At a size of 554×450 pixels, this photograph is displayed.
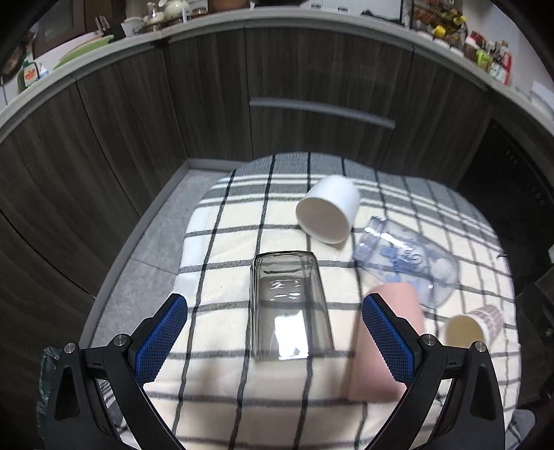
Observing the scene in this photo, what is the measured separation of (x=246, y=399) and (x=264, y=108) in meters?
0.90

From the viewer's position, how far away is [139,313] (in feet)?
2.16

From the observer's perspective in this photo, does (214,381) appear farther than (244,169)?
No

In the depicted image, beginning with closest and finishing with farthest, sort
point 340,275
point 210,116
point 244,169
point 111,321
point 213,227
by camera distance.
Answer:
point 340,275
point 213,227
point 244,169
point 111,321
point 210,116

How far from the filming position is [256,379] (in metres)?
0.17

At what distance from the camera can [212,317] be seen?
0.20m

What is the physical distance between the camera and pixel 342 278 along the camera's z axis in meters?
0.23

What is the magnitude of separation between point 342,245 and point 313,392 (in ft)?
0.58

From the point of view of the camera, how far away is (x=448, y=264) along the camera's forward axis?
0.17 metres

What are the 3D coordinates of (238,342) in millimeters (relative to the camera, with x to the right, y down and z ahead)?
(-36, 107, 190)

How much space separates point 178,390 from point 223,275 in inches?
5.56

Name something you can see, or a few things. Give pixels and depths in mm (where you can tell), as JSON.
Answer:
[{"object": "smoky clear cup", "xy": [289, 305]}, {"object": "white cup", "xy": [329, 209], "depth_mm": 221}, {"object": "checked cloth", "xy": [222, 402], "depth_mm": 151}]

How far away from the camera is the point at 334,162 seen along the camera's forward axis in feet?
1.21

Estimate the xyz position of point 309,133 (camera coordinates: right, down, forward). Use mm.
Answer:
(146, -422, 807)

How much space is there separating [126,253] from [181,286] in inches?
29.52

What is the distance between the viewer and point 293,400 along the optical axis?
0.15 metres

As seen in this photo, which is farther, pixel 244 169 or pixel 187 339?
pixel 244 169

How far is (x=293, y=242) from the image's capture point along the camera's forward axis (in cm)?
26.4
